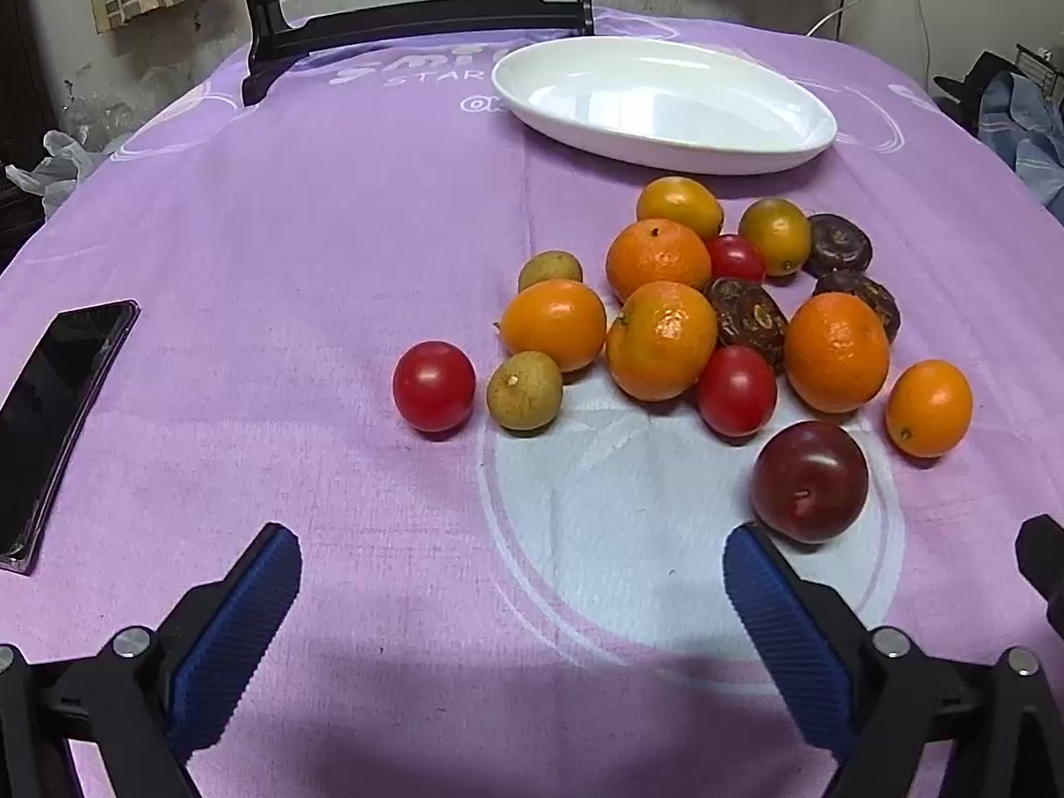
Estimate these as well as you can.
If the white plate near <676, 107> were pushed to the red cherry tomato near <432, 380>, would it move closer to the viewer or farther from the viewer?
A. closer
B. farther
A

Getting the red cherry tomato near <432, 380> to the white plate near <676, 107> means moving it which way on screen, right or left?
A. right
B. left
A

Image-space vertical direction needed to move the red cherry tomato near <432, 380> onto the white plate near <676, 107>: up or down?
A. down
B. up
B

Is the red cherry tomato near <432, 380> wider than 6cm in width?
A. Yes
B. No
B

